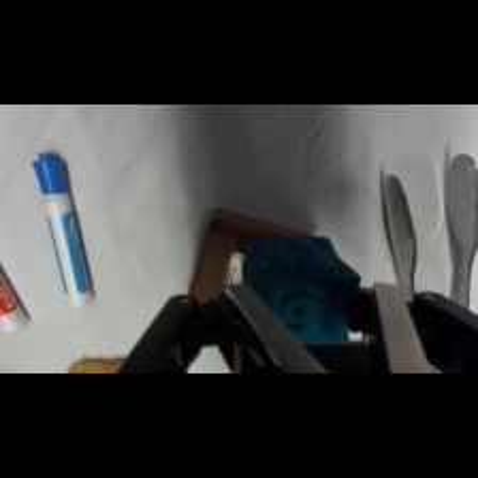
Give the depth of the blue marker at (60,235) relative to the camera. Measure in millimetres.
roughly 197 millimetres
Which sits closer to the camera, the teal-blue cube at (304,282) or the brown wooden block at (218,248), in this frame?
the teal-blue cube
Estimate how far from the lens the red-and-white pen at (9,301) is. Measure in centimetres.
roughly 21.9 centimetres
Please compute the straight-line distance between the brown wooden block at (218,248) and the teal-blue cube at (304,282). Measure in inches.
roughly 3.0 inches
